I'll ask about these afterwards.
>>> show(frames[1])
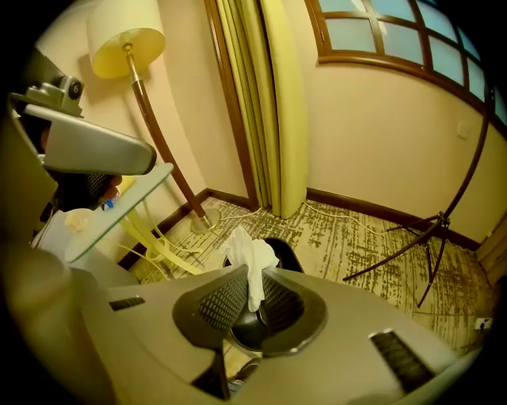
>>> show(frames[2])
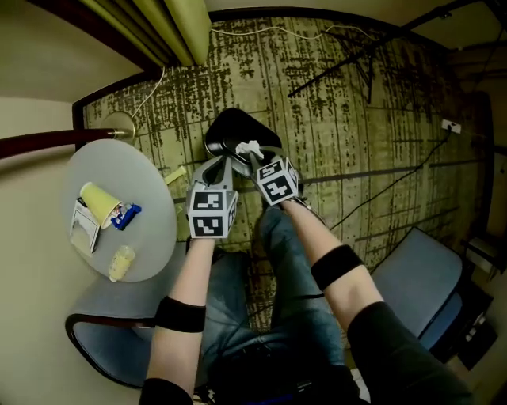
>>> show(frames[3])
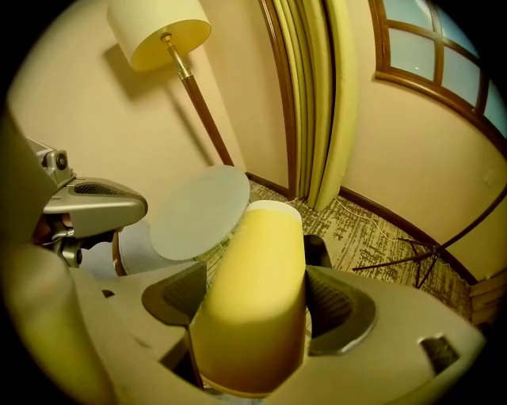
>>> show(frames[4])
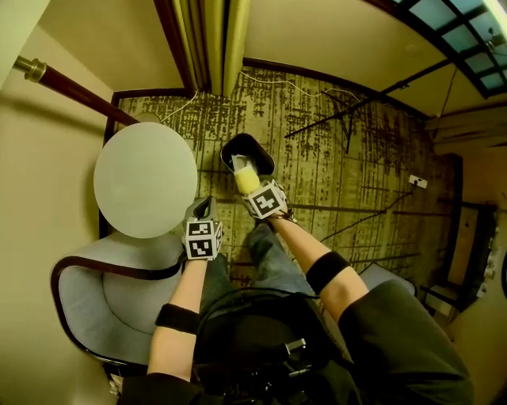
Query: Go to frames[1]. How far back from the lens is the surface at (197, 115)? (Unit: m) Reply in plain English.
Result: From where the picture was taken, the surface at (197, 115) is about 0.643 m away.
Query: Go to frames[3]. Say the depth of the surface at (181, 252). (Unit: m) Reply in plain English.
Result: The z-distance from the camera to the surface at (181, 252) is 0.341 m.
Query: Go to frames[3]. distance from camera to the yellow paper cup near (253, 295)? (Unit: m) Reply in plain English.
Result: The picture puts the yellow paper cup near (253, 295) at a depth of 0.049 m.
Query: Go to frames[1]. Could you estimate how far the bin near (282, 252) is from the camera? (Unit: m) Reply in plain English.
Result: The z-distance from the camera to the bin near (282, 252) is 0.352 m.
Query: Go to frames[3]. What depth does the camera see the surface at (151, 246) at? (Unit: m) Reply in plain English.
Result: The surface at (151, 246) lies at roughly 0.473 m from the camera.
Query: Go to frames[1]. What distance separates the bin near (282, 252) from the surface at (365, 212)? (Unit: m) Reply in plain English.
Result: A straight line from the bin near (282, 252) to the surface at (365, 212) would be 0.783 m long.
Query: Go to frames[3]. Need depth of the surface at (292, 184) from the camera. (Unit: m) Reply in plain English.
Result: The surface at (292, 184) has a depth from the camera of 0.925 m.
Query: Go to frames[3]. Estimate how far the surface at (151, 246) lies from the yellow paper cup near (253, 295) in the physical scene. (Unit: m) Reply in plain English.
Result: The estimated distance from the surface at (151, 246) to the yellow paper cup near (253, 295) is 0.697 m.
